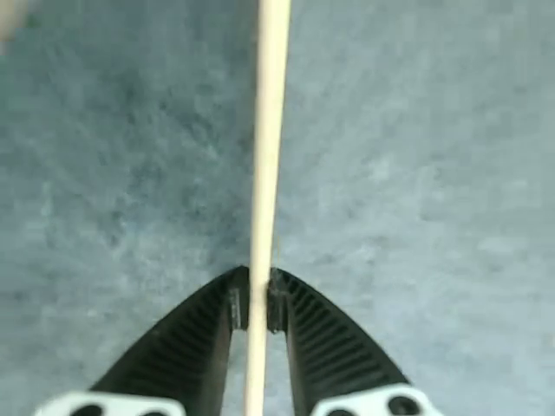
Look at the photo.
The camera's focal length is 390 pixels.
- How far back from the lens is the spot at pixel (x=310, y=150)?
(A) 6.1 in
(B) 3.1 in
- A
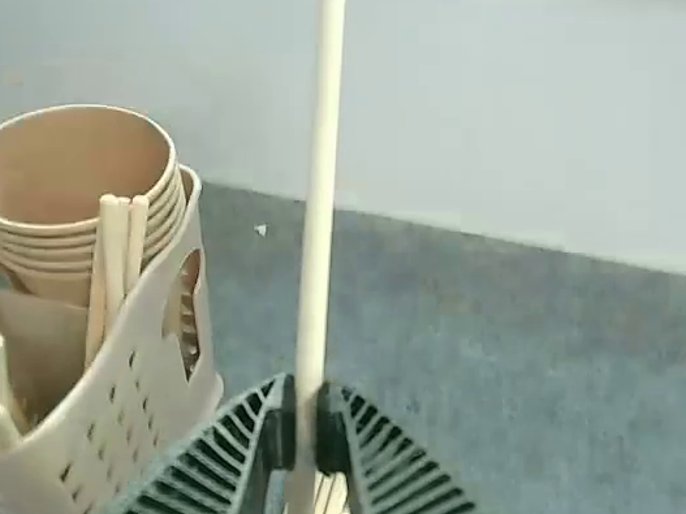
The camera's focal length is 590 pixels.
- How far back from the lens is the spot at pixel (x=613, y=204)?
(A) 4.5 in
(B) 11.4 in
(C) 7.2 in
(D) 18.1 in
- D
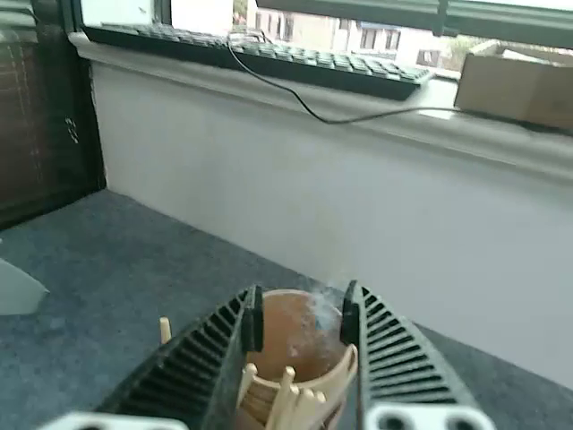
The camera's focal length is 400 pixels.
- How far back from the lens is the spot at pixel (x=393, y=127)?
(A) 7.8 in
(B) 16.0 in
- B
